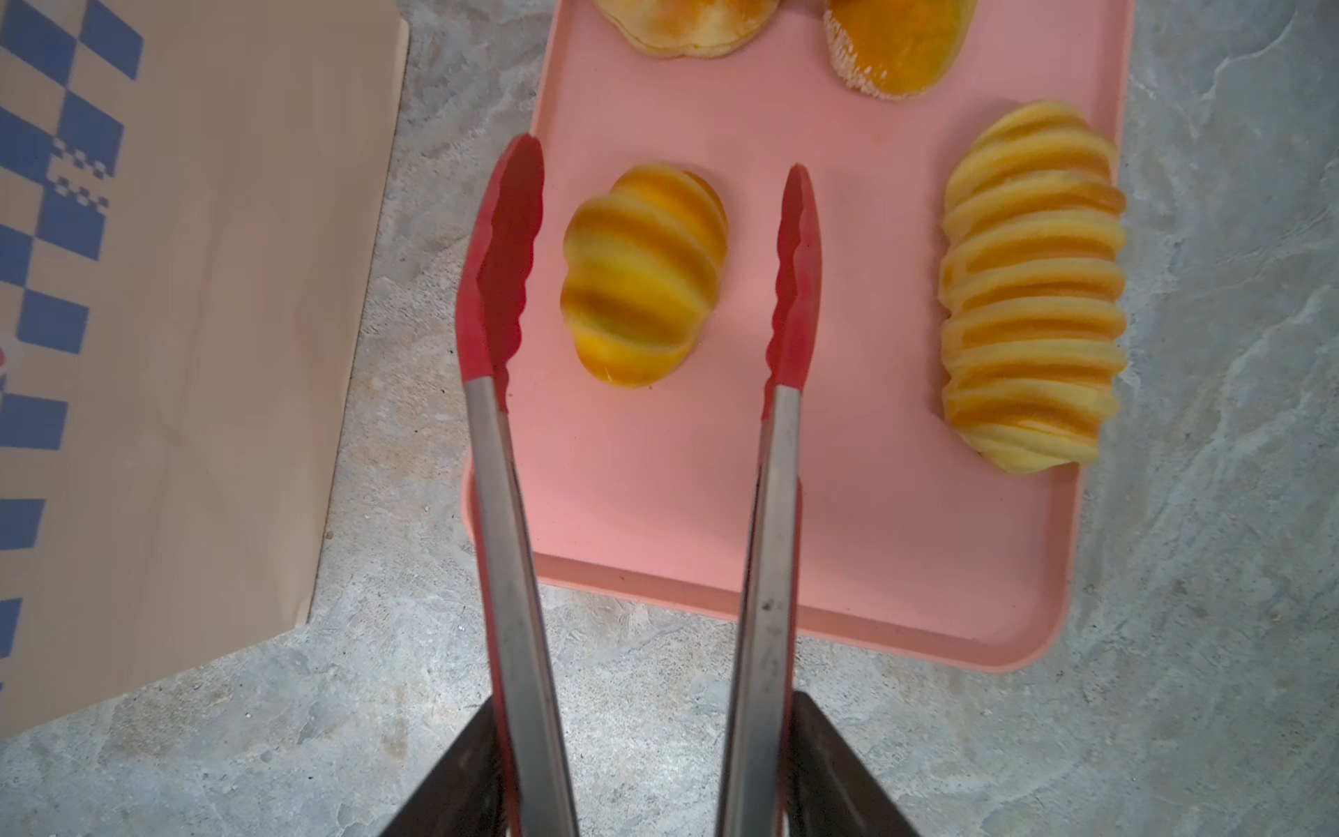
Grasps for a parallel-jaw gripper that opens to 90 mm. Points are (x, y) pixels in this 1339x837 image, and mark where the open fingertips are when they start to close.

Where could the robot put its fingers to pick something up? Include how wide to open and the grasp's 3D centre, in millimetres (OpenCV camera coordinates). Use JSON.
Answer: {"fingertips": [[543, 286], [746, 285]], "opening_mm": 90, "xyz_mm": [0, -68, 207]}

